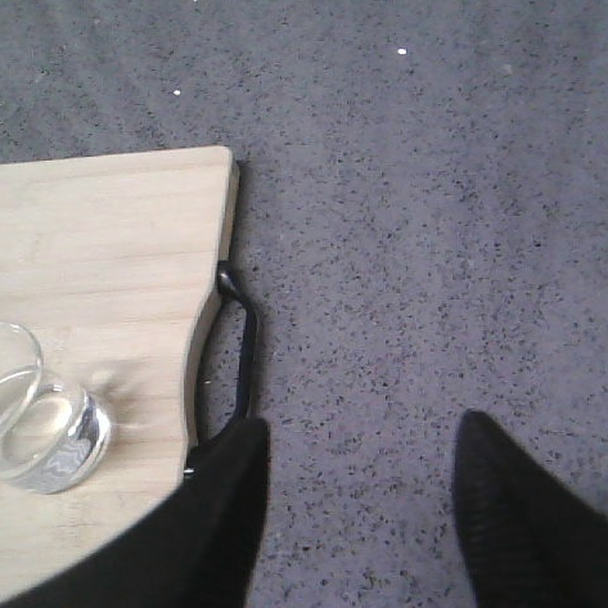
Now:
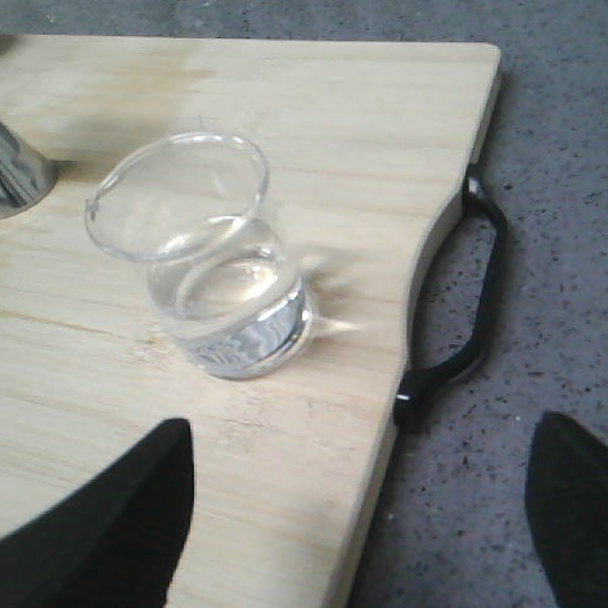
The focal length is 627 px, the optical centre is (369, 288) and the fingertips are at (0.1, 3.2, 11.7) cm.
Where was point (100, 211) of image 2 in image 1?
out of view
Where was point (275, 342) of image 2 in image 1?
[83, 455]
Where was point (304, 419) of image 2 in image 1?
[117, 510]
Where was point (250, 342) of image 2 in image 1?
[61, 465]
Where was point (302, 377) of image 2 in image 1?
[110, 476]
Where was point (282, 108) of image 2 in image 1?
[54, 233]
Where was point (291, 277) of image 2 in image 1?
[82, 404]
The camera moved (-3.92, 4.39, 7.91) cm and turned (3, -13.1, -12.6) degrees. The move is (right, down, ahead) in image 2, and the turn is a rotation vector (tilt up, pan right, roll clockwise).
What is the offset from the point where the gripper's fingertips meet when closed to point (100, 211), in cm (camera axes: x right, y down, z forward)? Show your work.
In image 1: out of view, so can't triangulate
Depth ~ 17.0 cm
Right of the camera = (x - centre x) * depth / focal length = (100 - 369) * 17.0 / 627 = -7.3 cm
Down from the camera = (y - centre y) * depth / focal length = (211 - 288) * 17.0 / 627 = -2.1 cm
From the fingertips = (right, down, depth) - fingertips = (-7.3, -2.1, 17.0) - (0.1, 3.2, 11.7) = (-7.4, -5.3, 5.3) cm
Is that point where the fingertips would close? no
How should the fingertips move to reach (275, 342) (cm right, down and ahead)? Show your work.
In image 1: (83, 455)
Lens distortion: small
Without the rotation = (83, 455) rotated by (-3, 13.1, 12.6) degrees = (209, 429)
Parallax in y = 429 - 342 = 87 px
Pixels from centre = 429 - 288 = 141 px
Depth = (focal length * move down - pixels from centre * move ahead) / parallax = (627 * 4.39 - 141 * 7.91) / 87 = (2752.53 - 1115.31) / 87 = 1637.22 / 87 = 18.8 cm
Right of the camera = (x - centre x) * depth / focal length = (275 - 369) * 18.8 / 627 = -2.8 cm
Down from the camera = (y - centre y) * depth / focal length = (342 - 288) * 18.8 / 627 = 1.6 cm
From the fingertips = (right, down, depth) - fingertips = (-2.8, 1.6, 18.8) - (0.1, 3.2, 11.7) = (-2.9, -1.6, 7.1) cm
Is that point where the fingertips would close? no
